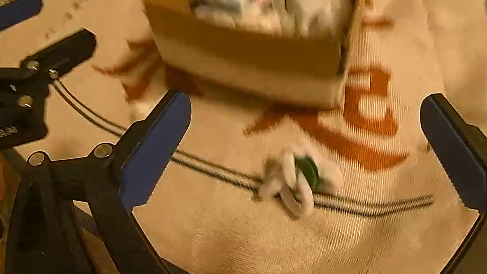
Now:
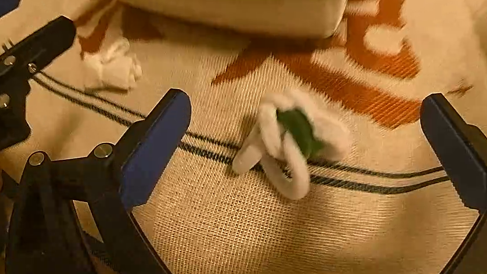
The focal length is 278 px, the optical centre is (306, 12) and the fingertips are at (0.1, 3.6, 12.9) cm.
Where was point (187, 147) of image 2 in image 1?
[224, 178]
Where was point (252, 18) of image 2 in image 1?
[276, 91]
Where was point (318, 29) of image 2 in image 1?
[324, 101]
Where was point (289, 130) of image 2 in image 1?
[301, 170]
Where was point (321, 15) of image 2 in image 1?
[326, 93]
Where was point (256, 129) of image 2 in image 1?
[278, 169]
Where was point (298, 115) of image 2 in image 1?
[308, 160]
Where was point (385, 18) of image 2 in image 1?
[375, 90]
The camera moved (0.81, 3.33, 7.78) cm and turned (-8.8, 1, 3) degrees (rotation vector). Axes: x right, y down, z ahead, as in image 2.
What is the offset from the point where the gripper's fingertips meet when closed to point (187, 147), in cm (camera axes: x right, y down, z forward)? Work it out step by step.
In image 1: (224, 178)
Lens distortion: too large to triangulate
Depth by eye: about 16.5 cm
Right of the camera: about -8.3 cm
Down from the camera: about 9.5 cm
From the fingertips = (right, down, depth) - fingertips = (-8.3, 9.5, 16.5) - (0.1, 3.6, 12.9) = (-8.4, 5.9, 3.6) cm
If I closed now, would that point be between the fingertips? no
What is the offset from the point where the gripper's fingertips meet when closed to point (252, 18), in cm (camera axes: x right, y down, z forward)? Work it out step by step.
In image 1: (276, 91)
Lens distortion: too large to triangulate
Depth by eye: about 19.6 cm
Right of the camera = (x - centre x) * depth / focal length = (252 - 306) * 19.6 / 278 = -3.8 cm
Down from the camera = (y - centre y) * depth / focal length = (18 - 12) * 19.6 / 278 = 0.4 cm
From the fingertips = (right, down, depth) - fingertips = (-3.8, 0.4, 19.6) - (0.1, 3.6, 12.9) = (-3.9, -3.2, 6.7) cm
If I closed now, would that point be between the fingertips? no
